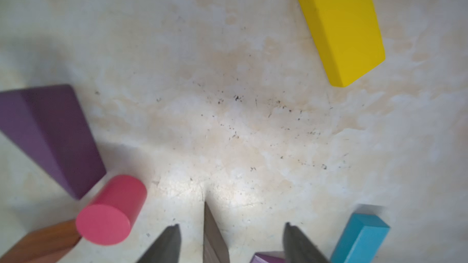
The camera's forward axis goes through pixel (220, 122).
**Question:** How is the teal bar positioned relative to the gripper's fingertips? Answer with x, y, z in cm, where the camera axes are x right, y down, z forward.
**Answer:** (12.2, 2.9, 5.6)

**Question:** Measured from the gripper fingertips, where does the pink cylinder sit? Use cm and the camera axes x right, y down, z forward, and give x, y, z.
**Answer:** (-7.1, -0.2, 0.6)

